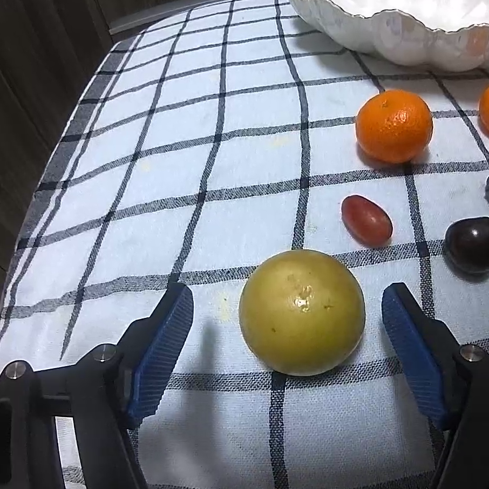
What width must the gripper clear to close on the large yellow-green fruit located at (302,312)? about 4.3 cm
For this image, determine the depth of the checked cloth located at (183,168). about 20.7 cm
